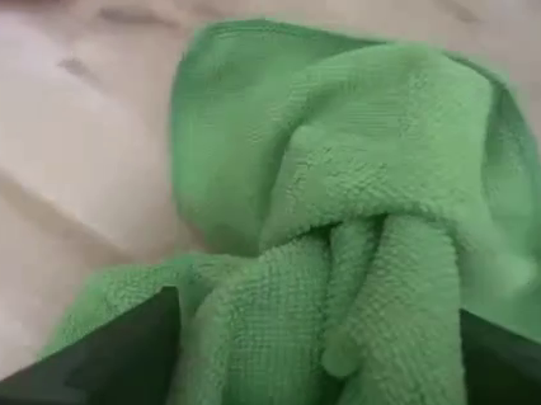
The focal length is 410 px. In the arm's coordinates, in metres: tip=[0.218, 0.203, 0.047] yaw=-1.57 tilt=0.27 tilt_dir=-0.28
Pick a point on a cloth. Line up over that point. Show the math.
Cloth: pixel (362, 198)
Where the gripper would land: (286, 300)
Offset right in the picture ≈ 0.013 m
Offset up in the picture ≈ 0.028 m
Picture right, in the arm's axes = (cos(yaw), sin(yaw)) = (cos(-1.57), sin(-1.57)) = (0.001, -1.000)
Picture up, in the arm's axes = (-sin(yaw), cos(yaw)) = (1.000, 0.001)
Move = offset right · picture right + offset up · picture up = 0.013 · (0.001, -1.000) + 0.028 · (1.000, 0.001) = (0.028, -0.013) m
Target = tip + move = (0.218, 0.203) + (0.028, -0.013) = (0.246, 0.190) m
Length of the move = √(0.028² + (-0.013)²) = 0.031 m
Lined up before moving (within 0.02 m)? 0.031 ≥ 0.02, so no
